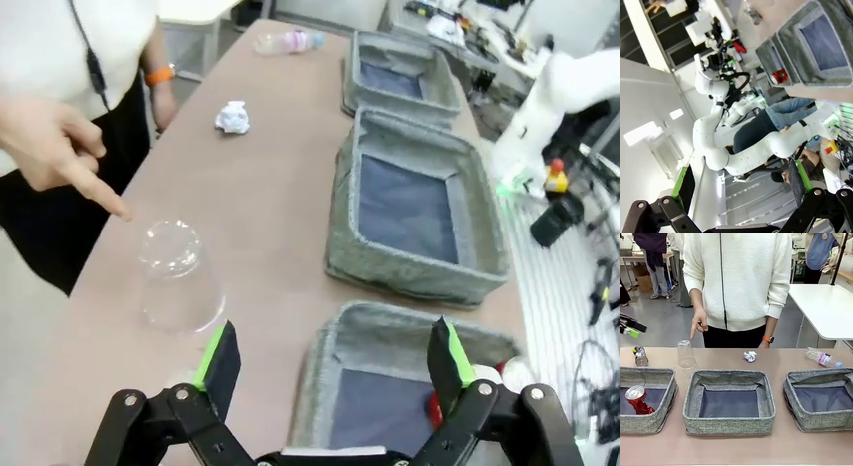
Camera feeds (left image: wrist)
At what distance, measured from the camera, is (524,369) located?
0.848ft

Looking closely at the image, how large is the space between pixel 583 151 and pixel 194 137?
1214 mm

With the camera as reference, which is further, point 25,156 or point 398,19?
point 398,19

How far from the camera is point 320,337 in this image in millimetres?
319

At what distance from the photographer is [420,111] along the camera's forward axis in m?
0.601

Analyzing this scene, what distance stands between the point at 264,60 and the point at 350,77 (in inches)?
8.56

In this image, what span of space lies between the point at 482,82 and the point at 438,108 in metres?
1.443

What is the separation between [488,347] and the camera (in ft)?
1.127

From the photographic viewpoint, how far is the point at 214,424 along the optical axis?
3.17 inches

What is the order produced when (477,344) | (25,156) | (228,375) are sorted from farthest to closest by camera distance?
(477,344)
(25,156)
(228,375)

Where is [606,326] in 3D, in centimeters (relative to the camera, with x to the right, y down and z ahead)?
(75.7, 22.6, 65.8)

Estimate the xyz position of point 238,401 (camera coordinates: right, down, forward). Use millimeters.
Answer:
(-74, 161, 318)

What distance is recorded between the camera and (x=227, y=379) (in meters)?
0.119

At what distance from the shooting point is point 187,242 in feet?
0.965

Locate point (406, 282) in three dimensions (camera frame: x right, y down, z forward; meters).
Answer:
(0.108, 0.050, 0.394)

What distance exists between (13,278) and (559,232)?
1.871 m

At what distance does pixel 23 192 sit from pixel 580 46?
411.3 centimetres

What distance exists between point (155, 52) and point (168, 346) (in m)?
0.462

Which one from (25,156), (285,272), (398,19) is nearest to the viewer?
(25,156)

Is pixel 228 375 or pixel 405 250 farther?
pixel 405 250

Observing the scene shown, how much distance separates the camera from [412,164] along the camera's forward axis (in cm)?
57.5

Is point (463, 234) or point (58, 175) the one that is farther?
point (463, 234)

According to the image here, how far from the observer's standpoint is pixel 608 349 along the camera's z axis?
621 mm
